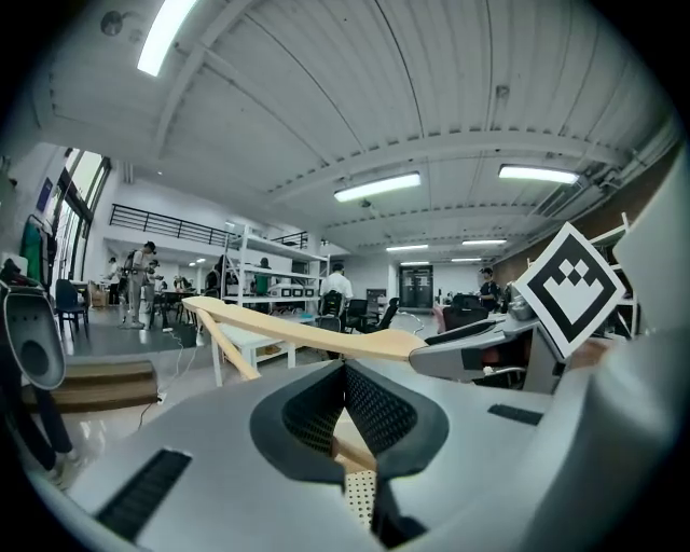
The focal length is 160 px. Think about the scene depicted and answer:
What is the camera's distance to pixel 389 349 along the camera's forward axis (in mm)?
171

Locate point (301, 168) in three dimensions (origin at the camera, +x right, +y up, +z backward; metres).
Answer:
(-0.615, 1.599, -2.081)

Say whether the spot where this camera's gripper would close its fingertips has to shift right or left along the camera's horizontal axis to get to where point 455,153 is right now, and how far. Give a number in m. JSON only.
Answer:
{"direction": "right", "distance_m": 1.415}

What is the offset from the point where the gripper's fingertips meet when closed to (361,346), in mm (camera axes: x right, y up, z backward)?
(11, -21, -58)

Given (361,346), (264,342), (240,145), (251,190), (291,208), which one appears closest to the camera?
(361,346)

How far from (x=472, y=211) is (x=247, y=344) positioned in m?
4.205

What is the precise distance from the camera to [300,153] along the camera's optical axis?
1784mm

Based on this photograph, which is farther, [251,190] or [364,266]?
[364,266]

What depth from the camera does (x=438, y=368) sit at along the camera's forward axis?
131 millimetres

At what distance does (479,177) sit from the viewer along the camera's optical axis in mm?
1841

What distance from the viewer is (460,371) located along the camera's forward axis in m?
0.116

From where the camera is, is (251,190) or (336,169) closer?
(336,169)

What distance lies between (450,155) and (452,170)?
0.332 meters

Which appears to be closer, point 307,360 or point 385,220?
point 307,360

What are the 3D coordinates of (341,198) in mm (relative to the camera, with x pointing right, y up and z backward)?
(-36, 1165, -2253)

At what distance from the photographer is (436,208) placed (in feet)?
9.856

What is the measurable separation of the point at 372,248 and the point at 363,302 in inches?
79.68

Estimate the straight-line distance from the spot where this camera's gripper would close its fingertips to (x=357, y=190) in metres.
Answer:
2.295

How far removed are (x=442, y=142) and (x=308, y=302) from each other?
12.004 ft

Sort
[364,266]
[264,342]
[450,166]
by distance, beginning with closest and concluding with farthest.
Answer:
[264,342] → [450,166] → [364,266]

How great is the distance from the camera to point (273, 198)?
2574 mm

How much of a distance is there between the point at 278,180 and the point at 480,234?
540.6 cm

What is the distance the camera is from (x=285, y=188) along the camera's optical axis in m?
2.425

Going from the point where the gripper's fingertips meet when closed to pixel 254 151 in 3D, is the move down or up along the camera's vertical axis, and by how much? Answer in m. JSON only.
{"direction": "up", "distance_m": 1.701}

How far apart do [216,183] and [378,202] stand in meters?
2.855

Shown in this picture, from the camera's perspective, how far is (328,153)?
5.897ft

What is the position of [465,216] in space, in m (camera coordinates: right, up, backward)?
(2.514, 1.290, -2.809)
